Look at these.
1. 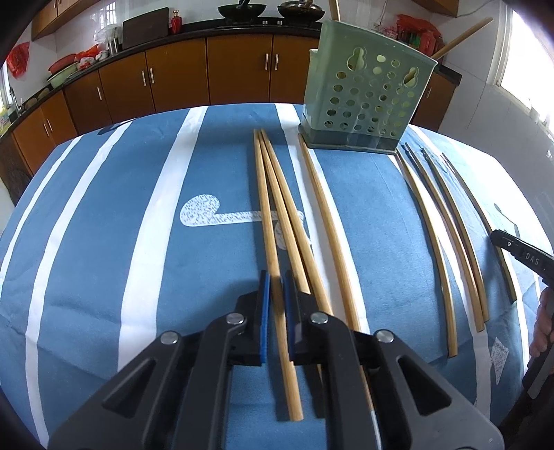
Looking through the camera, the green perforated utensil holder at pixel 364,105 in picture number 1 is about 18.3 cm away.
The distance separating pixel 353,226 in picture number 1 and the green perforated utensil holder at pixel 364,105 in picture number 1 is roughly 13.4 cm.
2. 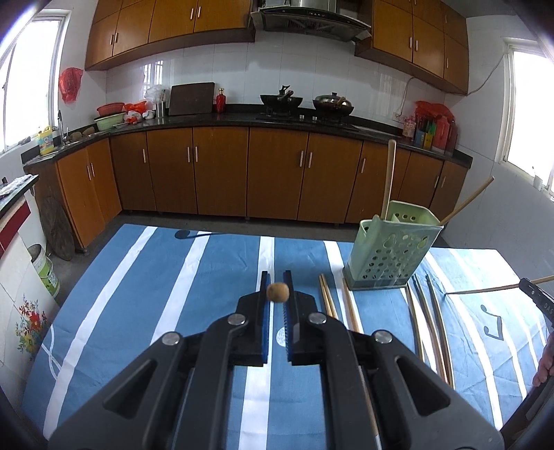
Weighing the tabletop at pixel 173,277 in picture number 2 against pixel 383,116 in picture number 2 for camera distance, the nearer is the tabletop at pixel 173,277 in picture number 2.
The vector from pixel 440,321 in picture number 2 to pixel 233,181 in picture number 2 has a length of 140.1 cm.
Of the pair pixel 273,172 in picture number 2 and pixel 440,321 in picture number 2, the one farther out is pixel 273,172 in picture number 2.
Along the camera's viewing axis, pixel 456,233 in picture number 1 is 16.2 cm out.
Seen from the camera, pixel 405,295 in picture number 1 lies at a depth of 12.8 cm.
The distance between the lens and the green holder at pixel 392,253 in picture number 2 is 28.9 cm.
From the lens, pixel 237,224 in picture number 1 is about 15.6 cm away.
